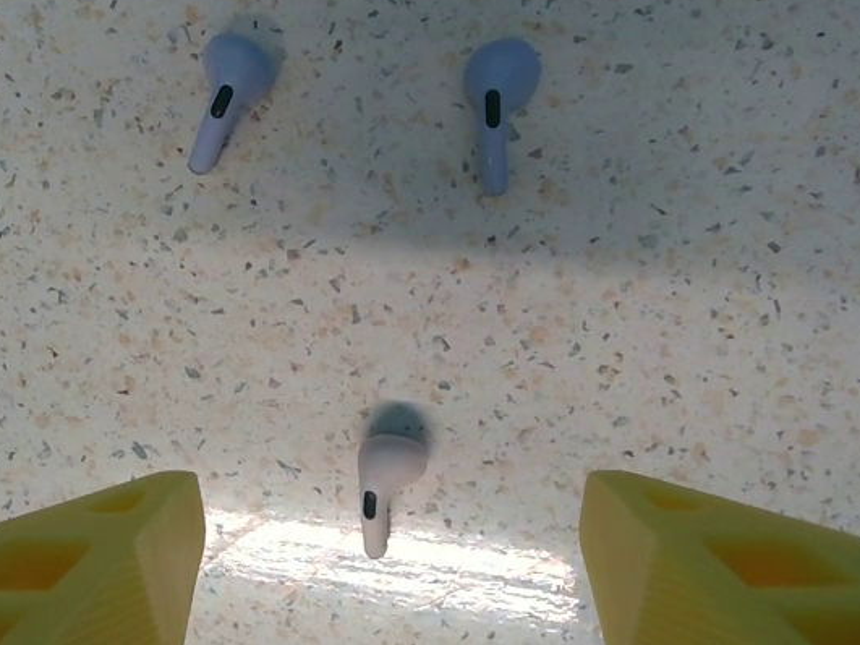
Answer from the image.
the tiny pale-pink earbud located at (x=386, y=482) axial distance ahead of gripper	1.7 inches
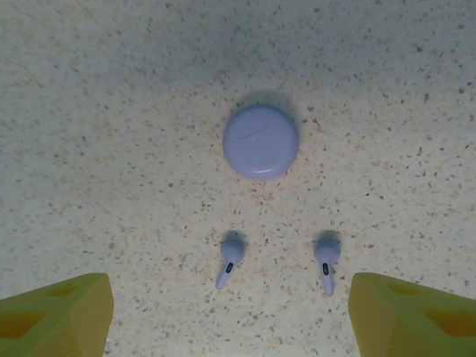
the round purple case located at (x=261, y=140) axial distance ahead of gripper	5.3 inches
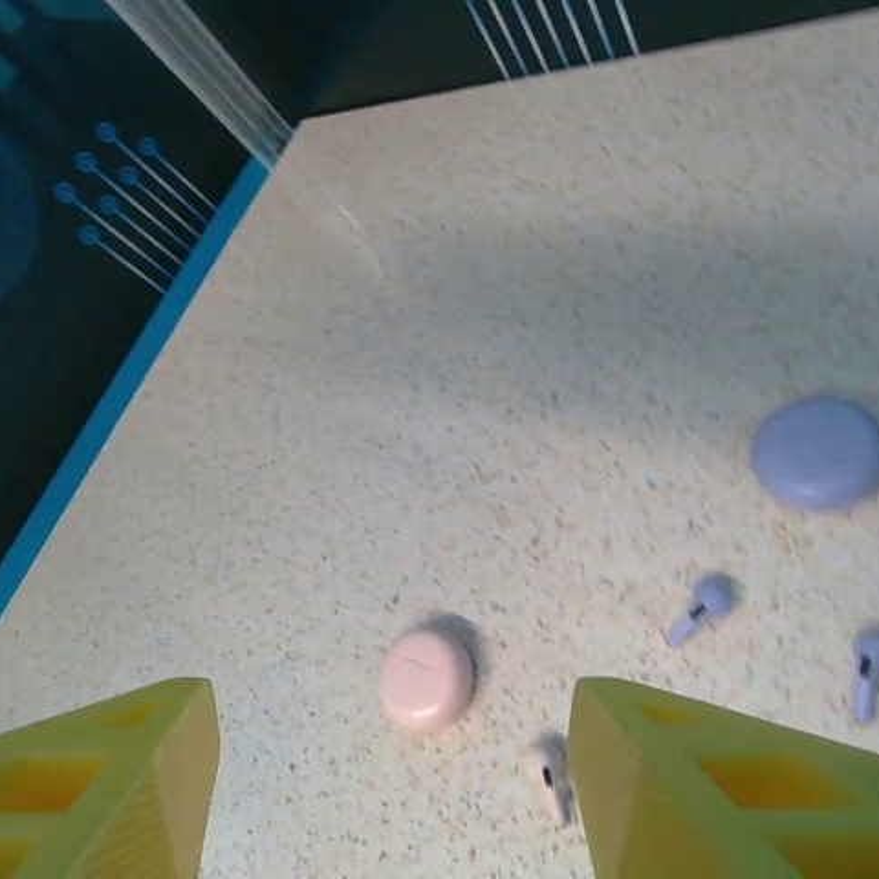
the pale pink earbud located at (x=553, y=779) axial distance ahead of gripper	5.6 inches
